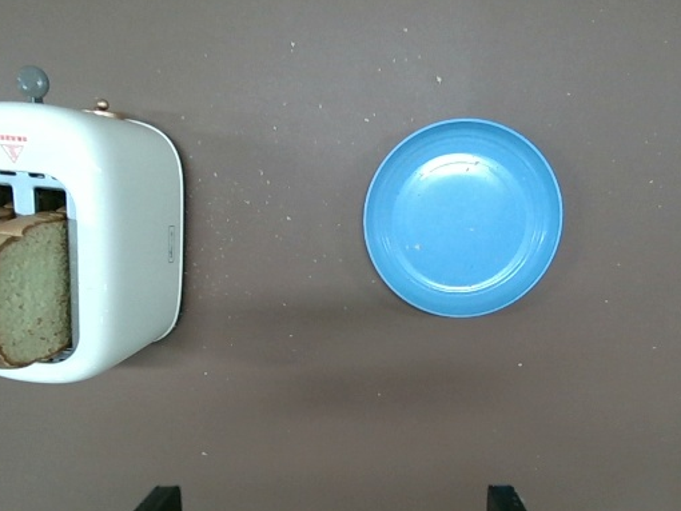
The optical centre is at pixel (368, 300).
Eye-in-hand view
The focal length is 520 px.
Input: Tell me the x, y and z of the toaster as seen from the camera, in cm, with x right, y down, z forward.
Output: (-24.7, -10.8, 38.1)
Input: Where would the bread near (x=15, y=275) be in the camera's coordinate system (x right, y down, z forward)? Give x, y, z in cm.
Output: (-24.3, -1.7, 35.2)
